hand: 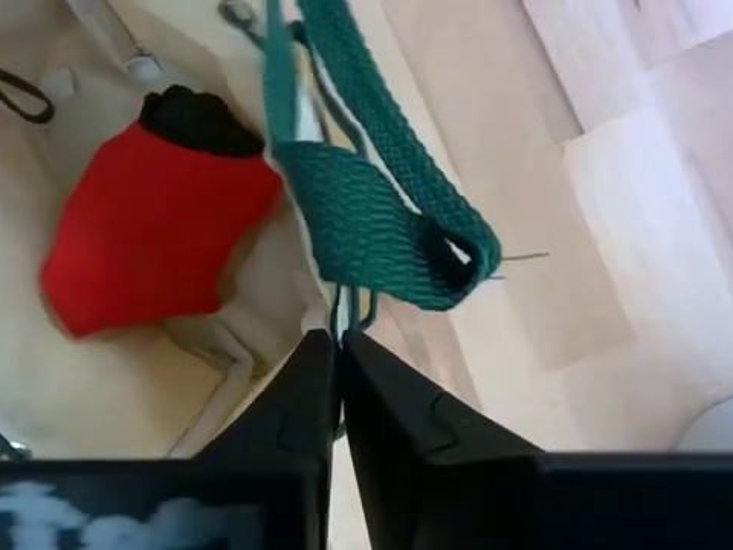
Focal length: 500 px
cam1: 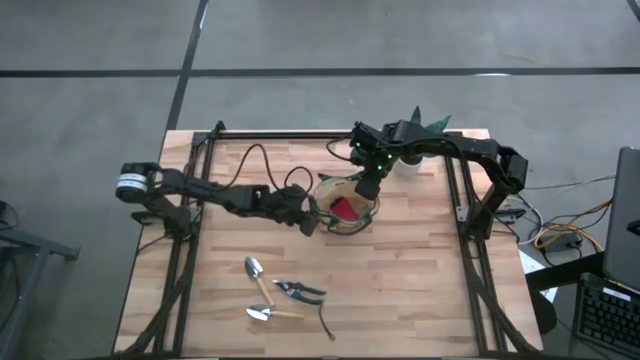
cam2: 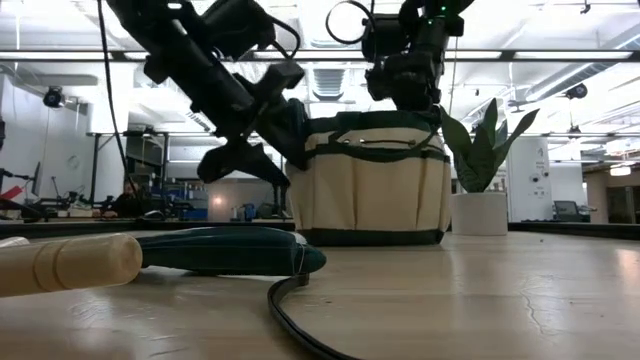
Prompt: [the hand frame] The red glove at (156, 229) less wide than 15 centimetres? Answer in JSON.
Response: {"value": true}

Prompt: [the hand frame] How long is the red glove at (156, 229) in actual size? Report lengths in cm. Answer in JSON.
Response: {"value_cm": 10.3}

